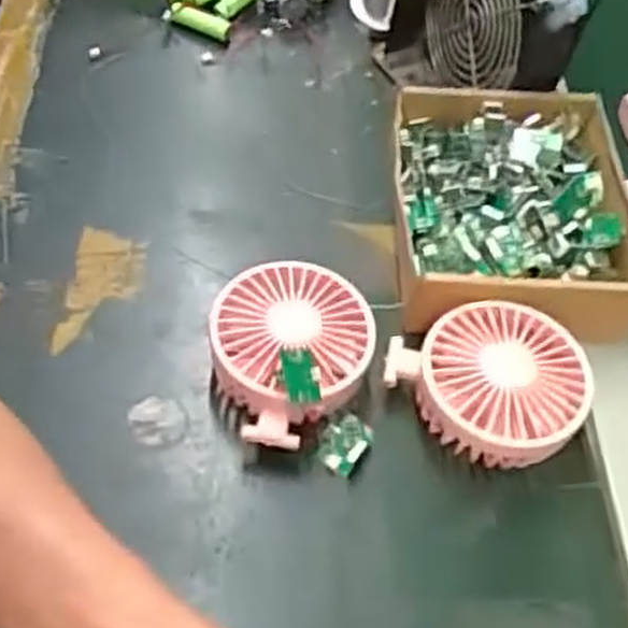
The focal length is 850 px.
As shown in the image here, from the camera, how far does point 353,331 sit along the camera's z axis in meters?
0.463

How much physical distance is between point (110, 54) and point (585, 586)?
0.478 meters

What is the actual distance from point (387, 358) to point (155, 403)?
131 millimetres

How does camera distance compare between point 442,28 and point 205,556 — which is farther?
point 442,28

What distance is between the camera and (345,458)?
45.8cm

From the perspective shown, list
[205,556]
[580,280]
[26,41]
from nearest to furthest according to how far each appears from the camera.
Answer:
[205,556] → [580,280] → [26,41]

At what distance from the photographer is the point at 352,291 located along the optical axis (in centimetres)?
48.0

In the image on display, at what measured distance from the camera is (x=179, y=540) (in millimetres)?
430

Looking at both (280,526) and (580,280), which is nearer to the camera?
(280,526)

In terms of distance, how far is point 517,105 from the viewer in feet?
1.852

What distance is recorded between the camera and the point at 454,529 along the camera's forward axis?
454 millimetres

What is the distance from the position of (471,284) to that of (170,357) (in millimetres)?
174

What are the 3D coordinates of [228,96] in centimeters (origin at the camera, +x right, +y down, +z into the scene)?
(-6.3, -16.1, 62.1)

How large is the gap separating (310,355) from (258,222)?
14.5 cm

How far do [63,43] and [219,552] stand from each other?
405 millimetres

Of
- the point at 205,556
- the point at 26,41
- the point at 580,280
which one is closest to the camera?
the point at 205,556

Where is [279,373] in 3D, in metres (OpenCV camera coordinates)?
(-0.018, 0.031, 0.442)

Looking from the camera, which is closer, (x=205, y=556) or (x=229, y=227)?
(x=205, y=556)

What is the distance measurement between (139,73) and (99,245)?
168 mm

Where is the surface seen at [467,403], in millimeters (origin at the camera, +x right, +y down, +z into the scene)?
(79, 46, 451)

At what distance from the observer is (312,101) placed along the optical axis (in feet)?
2.045

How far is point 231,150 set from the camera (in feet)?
1.968

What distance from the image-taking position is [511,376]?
1.514ft
